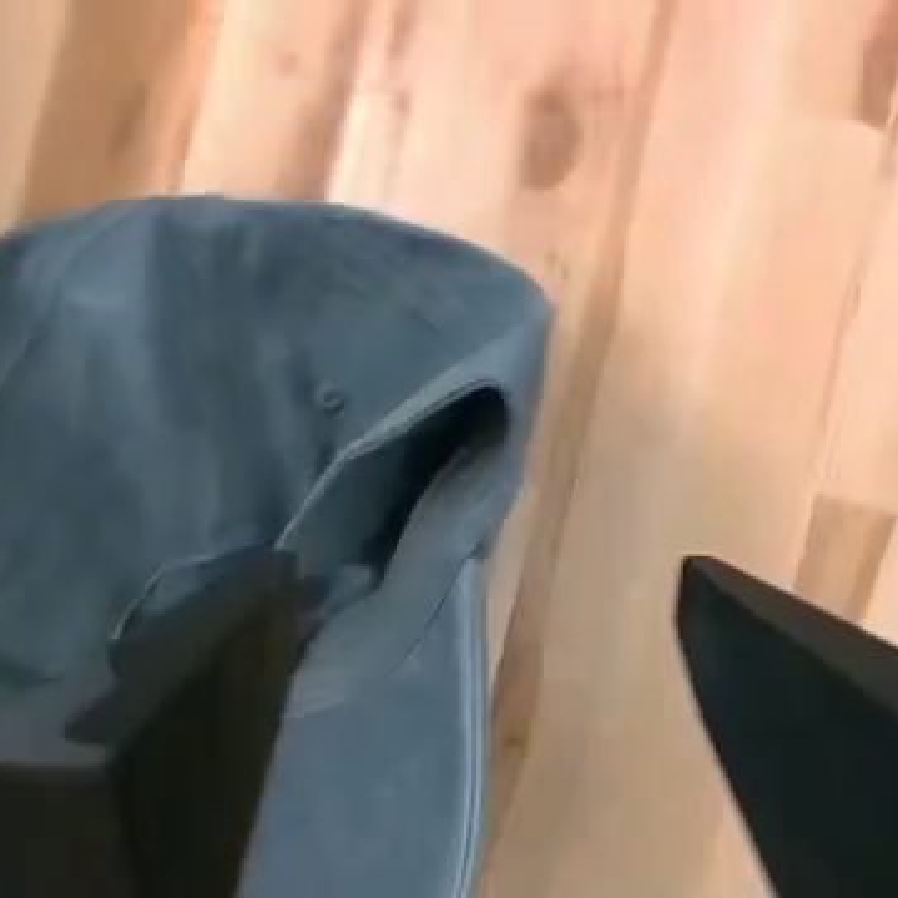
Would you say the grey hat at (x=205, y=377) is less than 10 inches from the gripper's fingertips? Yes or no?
yes
